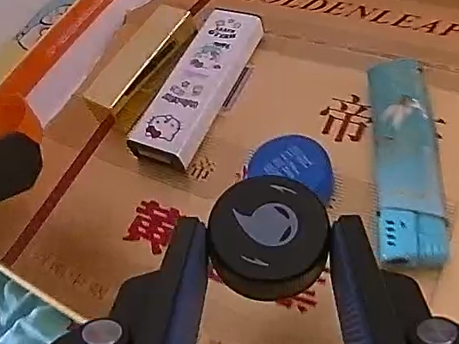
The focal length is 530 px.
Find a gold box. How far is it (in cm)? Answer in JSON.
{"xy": [139, 62], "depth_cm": 22.1}
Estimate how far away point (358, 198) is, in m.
0.183
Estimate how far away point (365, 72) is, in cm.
22.1
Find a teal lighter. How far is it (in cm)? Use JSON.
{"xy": [401, 157], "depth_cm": 17.6}
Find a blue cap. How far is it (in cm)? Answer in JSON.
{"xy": [293, 160], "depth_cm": 18.1}
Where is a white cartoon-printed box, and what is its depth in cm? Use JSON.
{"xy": [195, 88], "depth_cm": 21.3}
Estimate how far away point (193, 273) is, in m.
0.106
